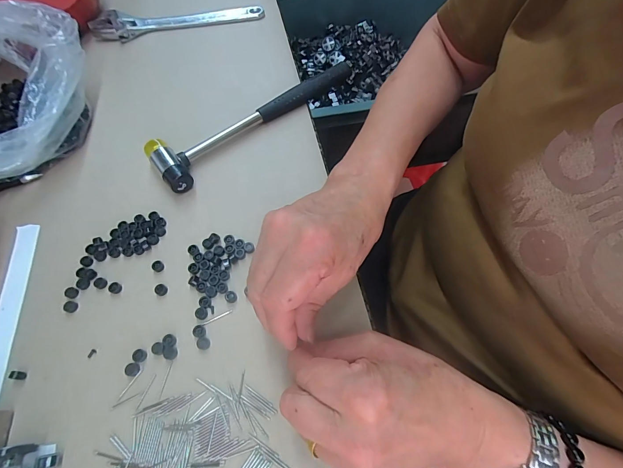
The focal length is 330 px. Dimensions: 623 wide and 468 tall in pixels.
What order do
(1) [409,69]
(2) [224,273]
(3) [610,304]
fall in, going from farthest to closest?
(1) [409,69]
(2) [224,273]
(3) [610,304]

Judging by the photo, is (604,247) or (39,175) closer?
(604,247)

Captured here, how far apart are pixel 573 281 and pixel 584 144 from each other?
73mm

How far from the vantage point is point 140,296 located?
270 mm

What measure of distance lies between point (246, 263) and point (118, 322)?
0.359ft

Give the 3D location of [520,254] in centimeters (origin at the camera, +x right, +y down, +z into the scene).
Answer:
(12.9, 1.2, 20.4)

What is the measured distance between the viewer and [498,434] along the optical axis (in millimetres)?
190

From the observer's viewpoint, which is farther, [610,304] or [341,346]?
[341,346]

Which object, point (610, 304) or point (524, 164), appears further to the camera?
point (524, 164)

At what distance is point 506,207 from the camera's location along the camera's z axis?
0.21 metres

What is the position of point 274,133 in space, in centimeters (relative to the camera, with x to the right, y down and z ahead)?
(-4.1, -11.0, 35.3)

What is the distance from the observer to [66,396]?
23.6 centimetres

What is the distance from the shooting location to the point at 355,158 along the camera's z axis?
0.839 feet

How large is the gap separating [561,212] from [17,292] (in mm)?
402

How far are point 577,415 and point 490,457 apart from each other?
0.236ft

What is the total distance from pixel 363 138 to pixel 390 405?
0.20m

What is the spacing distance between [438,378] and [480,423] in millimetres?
33

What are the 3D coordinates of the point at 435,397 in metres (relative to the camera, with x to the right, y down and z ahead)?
(0.069, 0.091, 0.188)

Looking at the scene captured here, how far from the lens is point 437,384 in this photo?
0.19 metres

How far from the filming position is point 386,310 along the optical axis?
367 mm

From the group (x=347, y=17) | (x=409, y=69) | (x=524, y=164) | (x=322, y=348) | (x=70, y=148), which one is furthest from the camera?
(x=347, y=17)

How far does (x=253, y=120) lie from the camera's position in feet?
1.14

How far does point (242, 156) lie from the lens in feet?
1.10
